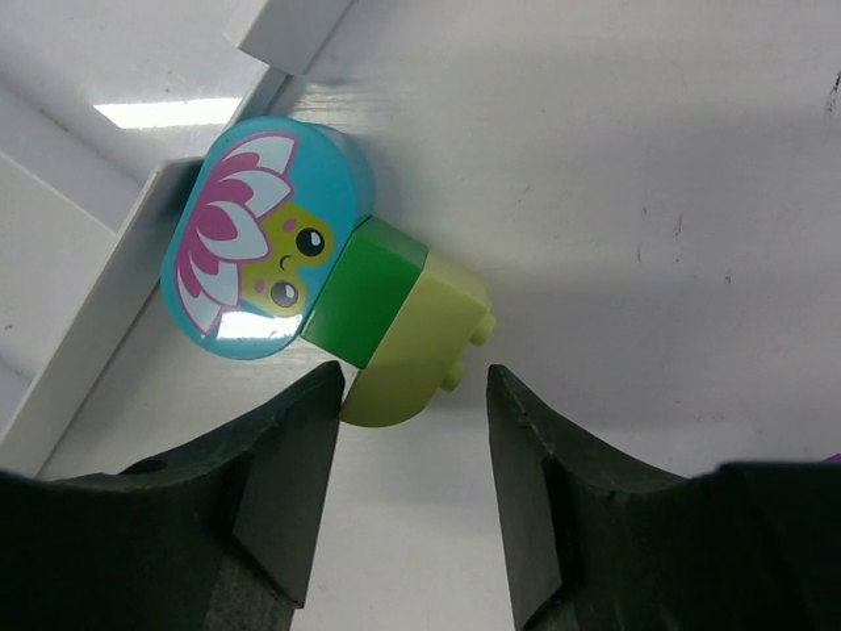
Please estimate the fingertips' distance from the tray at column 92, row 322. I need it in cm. 8.7
